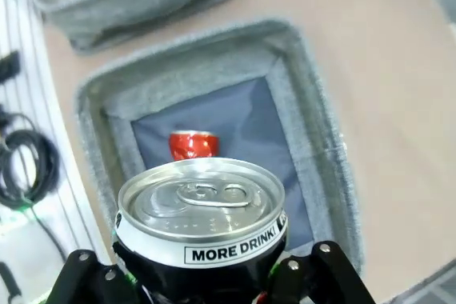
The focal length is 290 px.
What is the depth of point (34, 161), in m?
0.471
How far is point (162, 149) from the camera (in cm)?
32.5
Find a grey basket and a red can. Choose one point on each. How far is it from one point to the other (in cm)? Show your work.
Grey basket: pixel (102, 17), depth ~ 25.6 cm
Red can: pixel (188, 145), depth ~ 27.5 cm
Difference in the image plane ~ 15.4 cm
Depth difference = 27.5 - 25.6 = 1.9 cm
Distance = sqrt(difference in the image plane**2 + depth difference**2) = sqrt(15.4**2 + 1.9**2) = 15.5 cm
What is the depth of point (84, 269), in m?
0.106
